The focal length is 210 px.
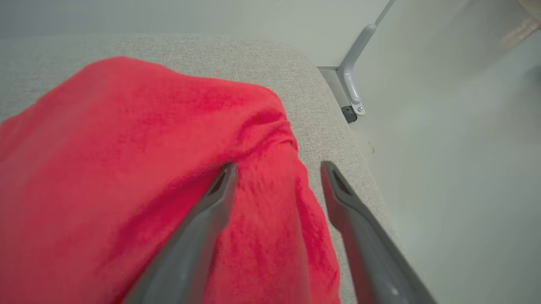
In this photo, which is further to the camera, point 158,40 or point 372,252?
point 158,40

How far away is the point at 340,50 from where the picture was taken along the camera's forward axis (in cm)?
65.5

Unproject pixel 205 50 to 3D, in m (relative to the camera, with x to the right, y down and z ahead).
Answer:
(-0.079, -0.121, 0.252)

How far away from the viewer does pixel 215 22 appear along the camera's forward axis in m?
0.493

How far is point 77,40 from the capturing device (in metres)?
0.217

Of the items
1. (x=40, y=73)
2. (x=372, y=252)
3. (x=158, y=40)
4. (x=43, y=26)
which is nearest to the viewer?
(x=372, y=252)

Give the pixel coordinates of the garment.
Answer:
[127,169]

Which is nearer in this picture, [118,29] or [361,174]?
[361,174]

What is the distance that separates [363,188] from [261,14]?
1.587 feet

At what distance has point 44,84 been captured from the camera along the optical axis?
175 millimetres

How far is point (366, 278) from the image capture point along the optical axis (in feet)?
0.199

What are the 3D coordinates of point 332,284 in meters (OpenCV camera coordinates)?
(0.042, 0.092, 0.140)

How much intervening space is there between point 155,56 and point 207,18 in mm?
329

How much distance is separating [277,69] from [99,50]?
19.8 cm

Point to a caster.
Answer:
(349,115)

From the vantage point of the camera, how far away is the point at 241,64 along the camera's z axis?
0.832 ft

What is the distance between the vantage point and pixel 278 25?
0.536m

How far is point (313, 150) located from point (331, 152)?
0.023 m

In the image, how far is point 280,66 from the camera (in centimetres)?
27.6
